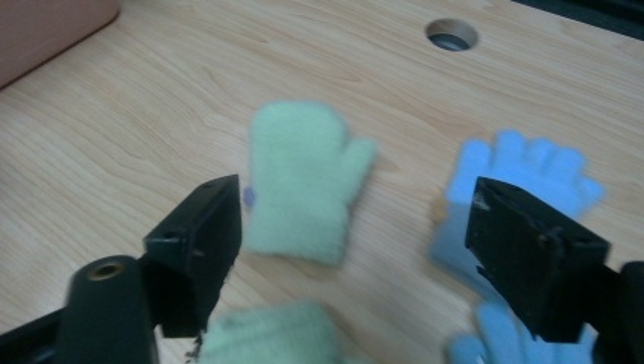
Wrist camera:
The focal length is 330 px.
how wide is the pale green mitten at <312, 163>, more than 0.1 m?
No.
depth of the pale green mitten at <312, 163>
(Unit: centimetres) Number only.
21.2
